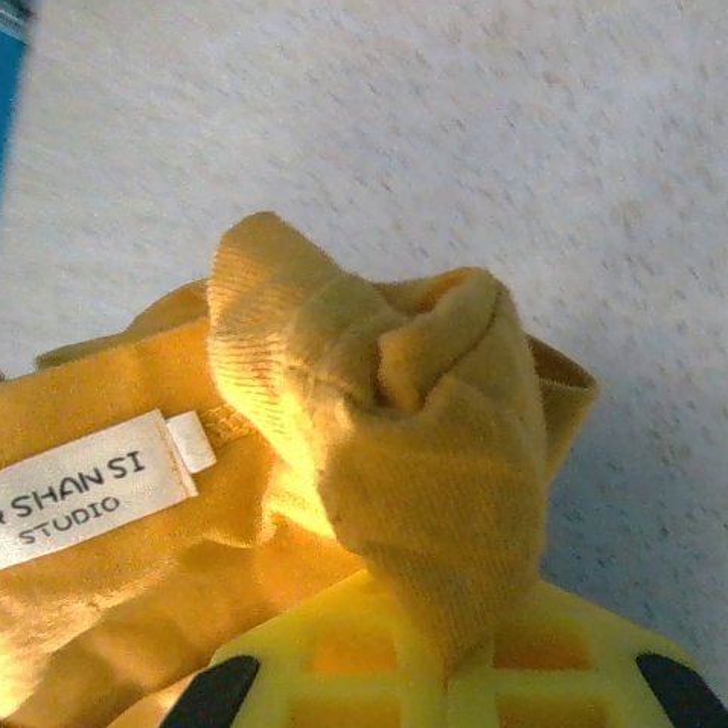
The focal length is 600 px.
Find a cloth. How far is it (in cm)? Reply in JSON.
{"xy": [390, 422], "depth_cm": 6.4}
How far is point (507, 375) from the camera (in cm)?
7.2
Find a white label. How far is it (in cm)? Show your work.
Pixel: (111, 477)
Edges: (44, 452), (79, 543)
Span in pixels = sqrt((79 - 44)^2 + (543 - 452)^2) = 97 px
Real span ≈ 1.8 cm
Distance from the camera = focal length * real span / span in pixels = 600 * 1.8 / 97 = 11.1 cm
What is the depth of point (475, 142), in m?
0.265
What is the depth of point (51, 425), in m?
0.104
